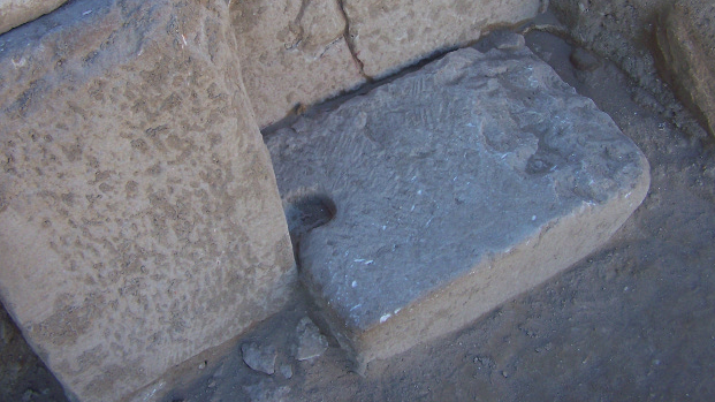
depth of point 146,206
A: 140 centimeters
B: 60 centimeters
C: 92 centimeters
A: 140 centimeters
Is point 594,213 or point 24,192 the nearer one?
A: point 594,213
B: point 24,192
B: point 24,192
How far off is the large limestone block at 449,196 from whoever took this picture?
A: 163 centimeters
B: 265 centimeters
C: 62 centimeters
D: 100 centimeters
A: 163 centimeters
